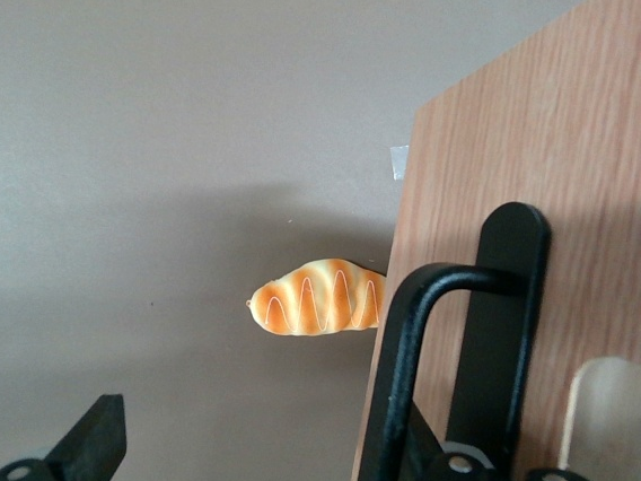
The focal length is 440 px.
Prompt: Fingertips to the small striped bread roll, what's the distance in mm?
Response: ~196 mm

